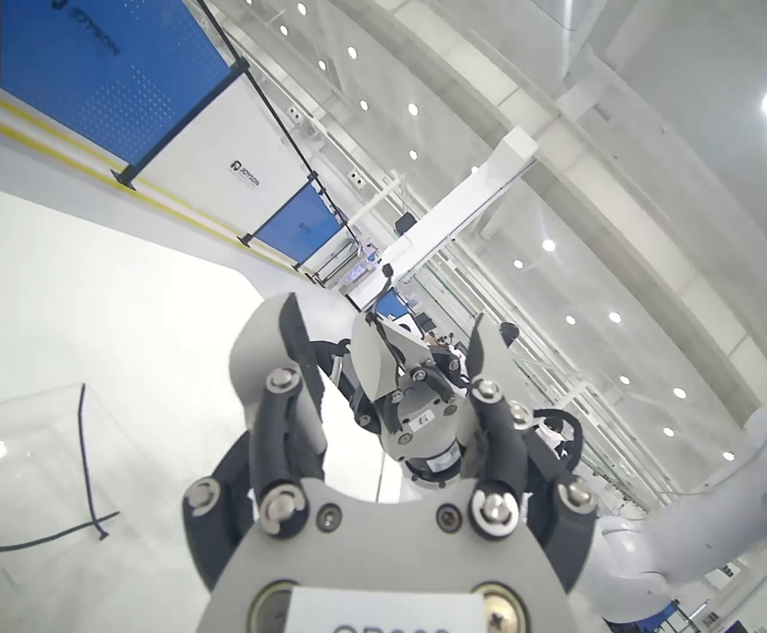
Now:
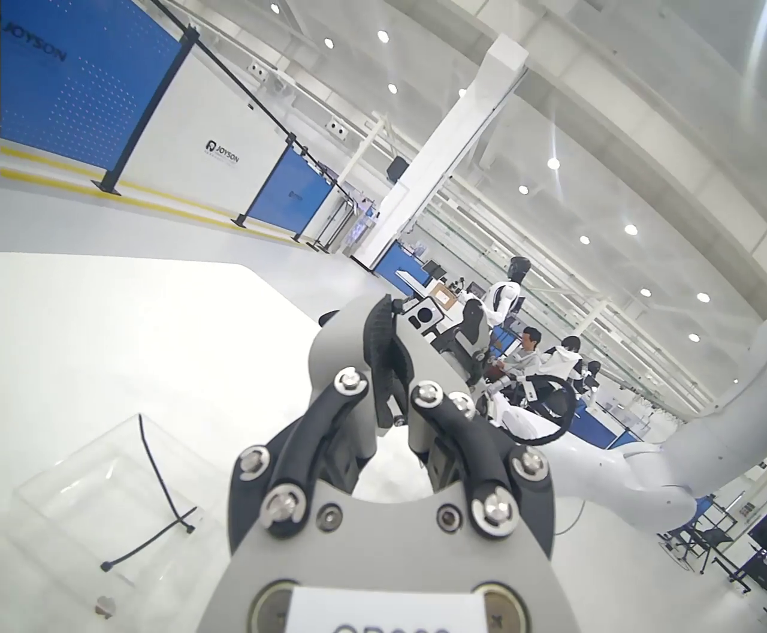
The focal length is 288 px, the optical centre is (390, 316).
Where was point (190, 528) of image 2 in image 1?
[104, 535]
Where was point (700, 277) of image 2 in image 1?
[677, 372]
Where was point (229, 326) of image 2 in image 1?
[212, 324]
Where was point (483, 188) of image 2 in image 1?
[481, 255]
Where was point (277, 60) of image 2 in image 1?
[314, 109]
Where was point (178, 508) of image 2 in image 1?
[96, 507]
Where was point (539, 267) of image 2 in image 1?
[525, 338]
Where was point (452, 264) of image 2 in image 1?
[442, 320]
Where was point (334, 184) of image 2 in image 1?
[344, 225]
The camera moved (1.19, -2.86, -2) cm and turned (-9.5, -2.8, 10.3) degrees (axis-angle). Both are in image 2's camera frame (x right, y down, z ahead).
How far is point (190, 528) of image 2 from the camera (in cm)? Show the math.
Same point in image 1: (104, 535)
Lens distortion: too large to triangulate
Estimated depth ≈ 20.7 cm
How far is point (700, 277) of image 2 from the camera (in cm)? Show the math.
Same point in image 1: (677, 372)
Lens distortion: too large to triangulate
Estimated depth ≈ 383.1 cm
